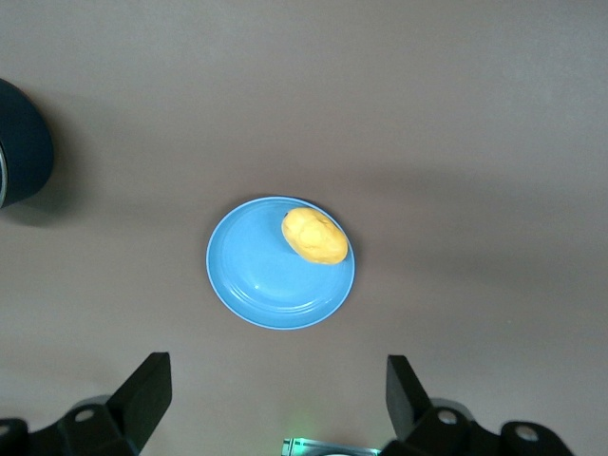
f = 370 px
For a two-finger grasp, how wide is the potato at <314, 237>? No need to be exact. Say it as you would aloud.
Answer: six centimetres
